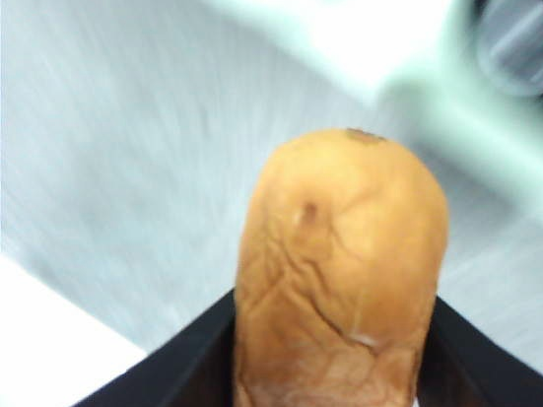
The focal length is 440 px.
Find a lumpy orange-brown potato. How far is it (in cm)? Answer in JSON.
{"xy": [345, 237], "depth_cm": 8.6}
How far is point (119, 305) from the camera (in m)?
0.269
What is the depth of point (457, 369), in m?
0.079
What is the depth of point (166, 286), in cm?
25.8
